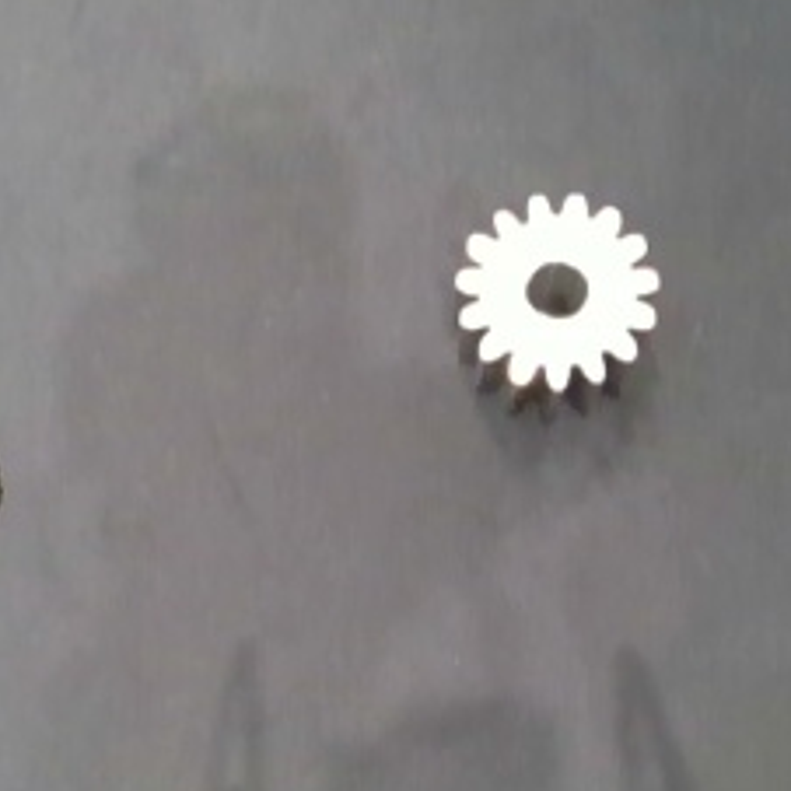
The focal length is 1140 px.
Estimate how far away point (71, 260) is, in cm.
33.1
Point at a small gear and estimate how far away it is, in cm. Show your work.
Location: (558, 285)
Edges: (461, 313), (657, 275)
Apparent span = sqrt((657 - 461)^2 + (313 - 275)^2) = 200 px
Real span: about 5.0 cm
Depth = focal length * real span / apparent span = 1140 * 5.0 / 200 = 28.5 cm
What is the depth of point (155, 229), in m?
0.33
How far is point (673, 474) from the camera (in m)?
0.31
